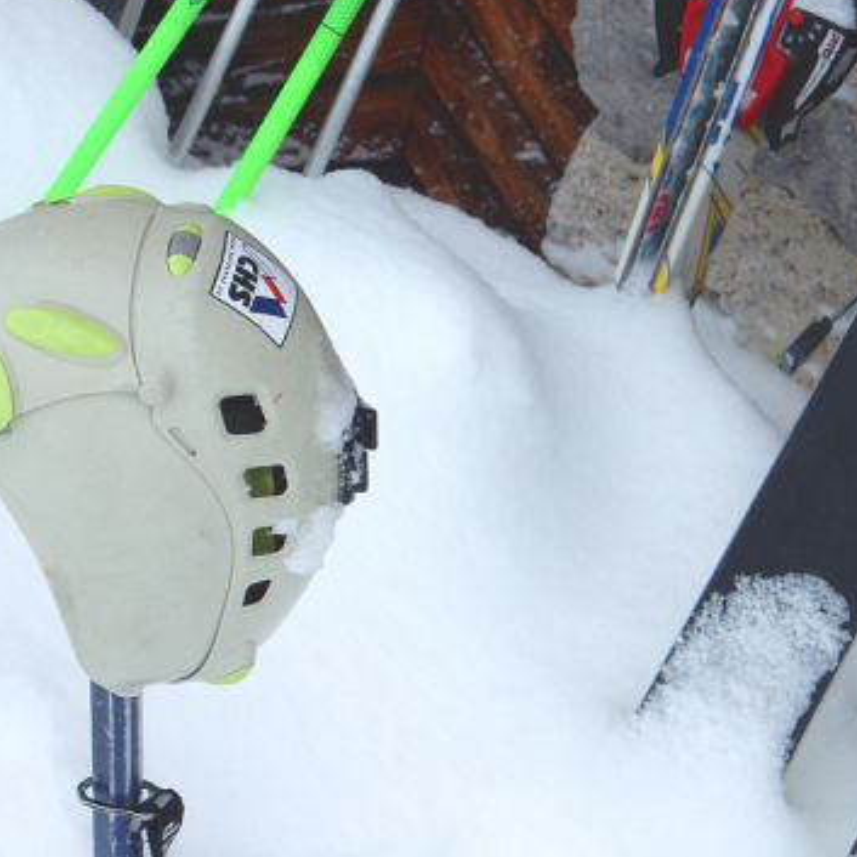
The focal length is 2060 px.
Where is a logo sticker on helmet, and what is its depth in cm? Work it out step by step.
Pixel: (256, 287)
Edges: (224, 236), (287, 338)
Size in pixels = √((287 - 224)² + (338 - 236)²) = 120 px
True size ≈ 6.2 cm
Depth = focal length · true size / size in pixels = 2060 · 6.2 / 120 = 106.4 cm
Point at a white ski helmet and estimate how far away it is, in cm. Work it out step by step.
Pixel: (154, 426)
Edges: (52, 202), (251, 663)
Size in pixels = √((251 - 52)² + (663 - 202)²) = 502 px
True size ≈ 25.6 cm
Depth = focal length · true size / size in pixels = 2060 · 25.6 / 502 = 105.1 cm
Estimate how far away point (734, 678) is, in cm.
140.2
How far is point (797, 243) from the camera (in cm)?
186.0
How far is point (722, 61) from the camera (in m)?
1.662
